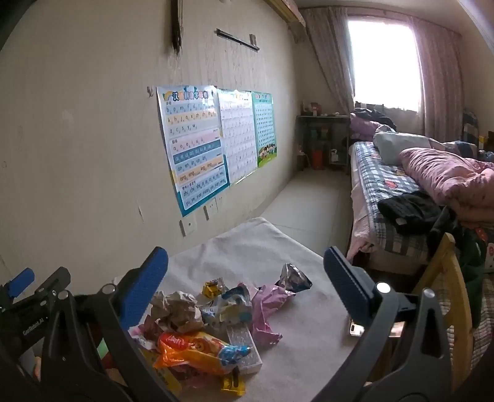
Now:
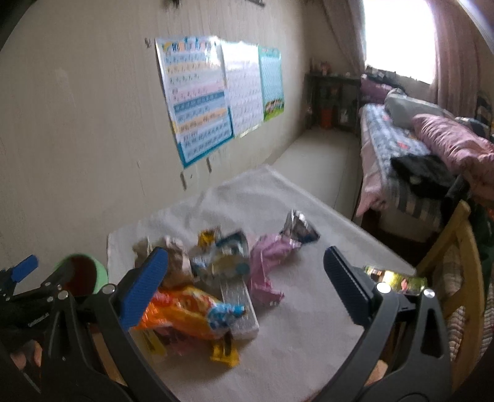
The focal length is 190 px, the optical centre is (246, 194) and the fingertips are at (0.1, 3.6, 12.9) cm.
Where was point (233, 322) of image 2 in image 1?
[240, 360]
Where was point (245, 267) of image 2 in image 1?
[248, 315]
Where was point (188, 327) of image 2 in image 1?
[202, 365]
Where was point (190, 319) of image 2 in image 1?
[204, 359]
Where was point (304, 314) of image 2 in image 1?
[301, 351]
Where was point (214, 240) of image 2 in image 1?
[218, 291]
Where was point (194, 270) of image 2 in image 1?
[204, 318]
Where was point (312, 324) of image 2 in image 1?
[308, 358]
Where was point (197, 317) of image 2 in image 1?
[210, 357]
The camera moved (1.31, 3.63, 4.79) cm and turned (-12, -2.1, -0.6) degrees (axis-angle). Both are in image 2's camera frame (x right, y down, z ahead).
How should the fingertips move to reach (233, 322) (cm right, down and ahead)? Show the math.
Match in image 1: (240, 360)
Lens distortion: too large to triangulate
Depth ≈ 20.6 cm
Right of the camera ≈ -1.6 cm
Down from the camera ≈ 16.6 cm
From the fingertips = (right, down, depth) − fingertips = (-1.6, 16.6, 20.6) − (0.1, 3.6, 12.9) = (-1.7, 13.0, 7.7) cm
Would closing now pinch that exact spot? no
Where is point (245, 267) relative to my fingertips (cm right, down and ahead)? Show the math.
Match in image 1: (248, 315)
Lens distortion: too large to triangulate
Depth ≈ 25.2 cm
Right of the camera ≈ -0.1 cm
Down from the camera ≈ 10.2 cm
From the fingertips = (right, down, depth) − fingertips = (-0.1, 10.2, 25.2) − (0.1, 3.6, 12.9) = (-0.2, 6.6, 12.3) cm
Would closing now pinch that exact spot? no
